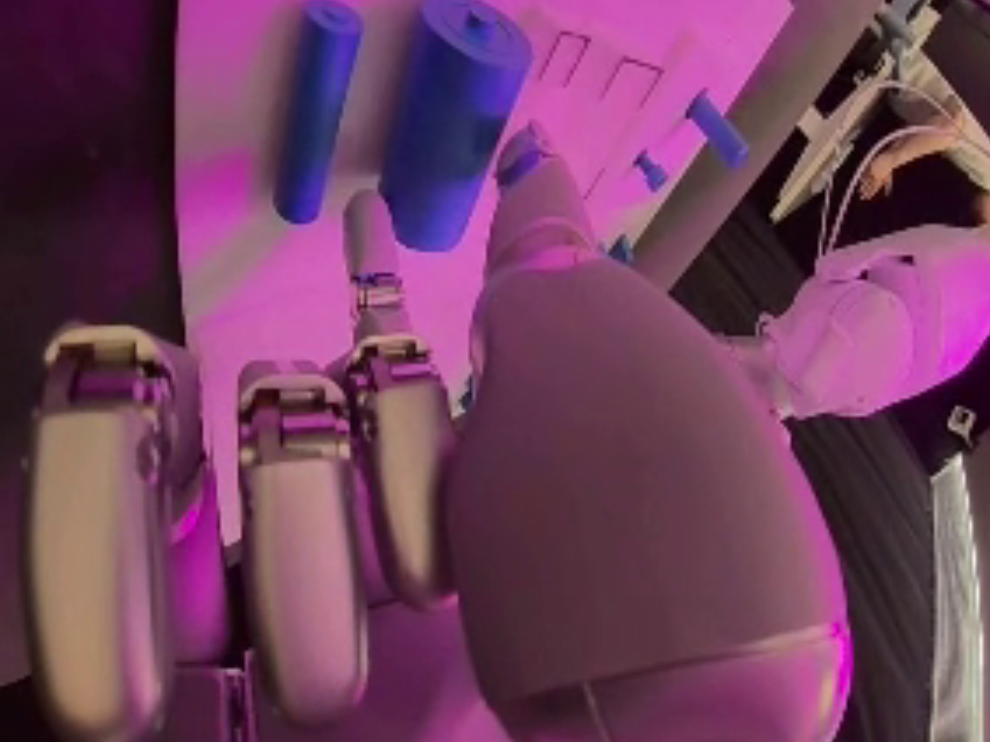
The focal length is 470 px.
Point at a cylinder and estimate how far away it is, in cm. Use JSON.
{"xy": [463, 71], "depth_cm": 10.7}
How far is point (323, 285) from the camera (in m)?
0.176
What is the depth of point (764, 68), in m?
0.343
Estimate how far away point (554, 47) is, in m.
0.149
